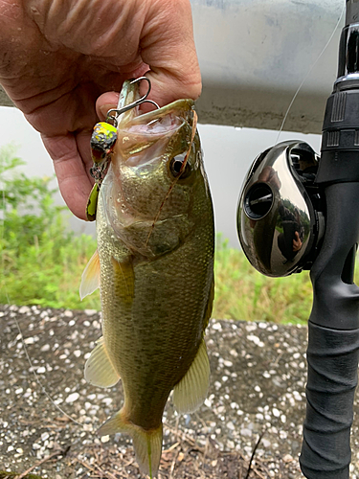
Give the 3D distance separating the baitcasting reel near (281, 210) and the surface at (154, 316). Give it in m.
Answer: Approximately 0.085 metres.
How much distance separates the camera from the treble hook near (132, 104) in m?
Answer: Approximately 0.248 metres.
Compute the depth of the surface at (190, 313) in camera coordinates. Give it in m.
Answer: Approximately 0.276 metres.
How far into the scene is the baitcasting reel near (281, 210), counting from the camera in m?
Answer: Approximately 0.251 metres.
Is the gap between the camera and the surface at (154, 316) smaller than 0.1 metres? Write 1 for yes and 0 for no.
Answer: 0
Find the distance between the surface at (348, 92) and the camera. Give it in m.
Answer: Approximately 0.243 metres.
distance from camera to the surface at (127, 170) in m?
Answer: Approximately 0.265 metres.
